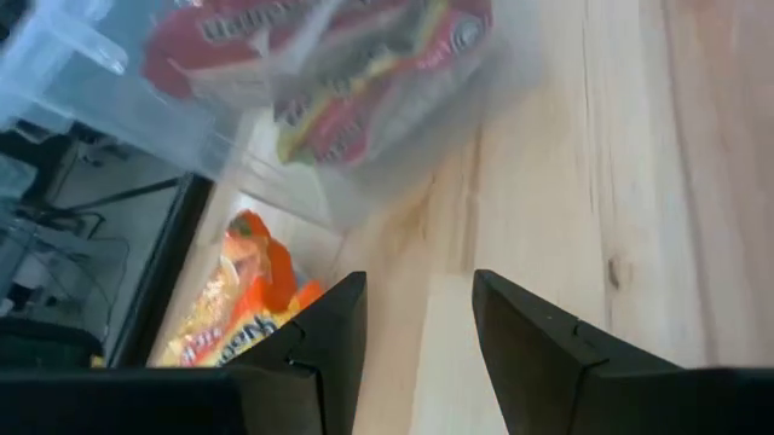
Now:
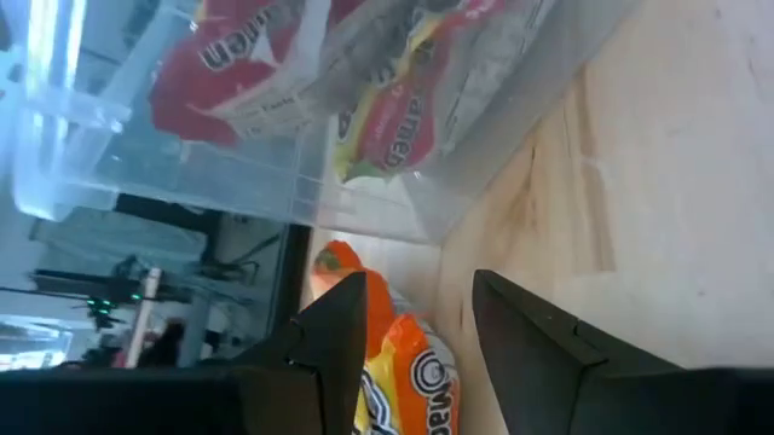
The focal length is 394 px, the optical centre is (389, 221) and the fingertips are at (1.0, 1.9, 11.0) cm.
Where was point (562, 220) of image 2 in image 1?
[445, 235]
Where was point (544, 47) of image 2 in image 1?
[461, 101]
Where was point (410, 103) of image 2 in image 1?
[355, 114]
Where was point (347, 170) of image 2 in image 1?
[289, 154]
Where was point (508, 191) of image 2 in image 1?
[408, 204]
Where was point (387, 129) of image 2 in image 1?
[332, 129]
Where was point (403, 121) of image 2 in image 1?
[346, 126]
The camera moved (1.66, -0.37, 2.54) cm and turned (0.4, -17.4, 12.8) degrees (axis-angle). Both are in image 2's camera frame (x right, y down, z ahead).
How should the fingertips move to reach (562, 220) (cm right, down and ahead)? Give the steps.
Match in image 1: (445, 235)
Lens distortion: small
With the camera's turn undone = (445, 235) rotated by (-0.4, 17.4, -12.8) degrees = (578, 211)
Disparity in x = 578 − 562 = 16 px
Pixels from centre = 578 − 389 = 189 px
Depth = (focal length × move right − pixels from centre × move ahead) ÷ disparity = (394 × 1.66 − 189 × 2.54) ÷ 16 = (654.04 − 480.06) ÷ 16 = 173.98 ÷ 16 = 10.9 cm
Right of the camera = (x − centre x) × depth ÷ focal length = (562 − 389) × 10.9 ÷ 394 = 4.8 cm
Down from the camera = (y − centre y) × depth ÷ focal length = (220 − 221) × 10.9 ÷ 394 = 0.0 cm
From the fingertips = (right, down, depth) − fingertips = (4.8, 0.0, 10.9) − (1.0, 1.9, 11.0) = (3.8, -1.9, -0.1) cm
Between the fingers? no
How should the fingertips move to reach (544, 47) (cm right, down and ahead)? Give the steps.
Match in image 1: (461, 101)
Lens distortion: small, but there's too little parallax to triangulate reliably
Depth by eye ≈ 14.0 cm
Right of the camera = (x − centre x) × depth ÷ focal length = (544 − 389) × 14.0 ÷ 394 = 5.5 cm
Down from the camera = (y − centre y) × depth ÷ focal length = (47 − 221) × 14.0 ÷ 394 = -6.2 cm
From the fingertips = (right, down, depth) − fingertips = (5.5, -6.2, 14.0) − (1.0, 1.9, 11.0) = (4.5, -8.1, 3.0) cm
Between the fingers? no
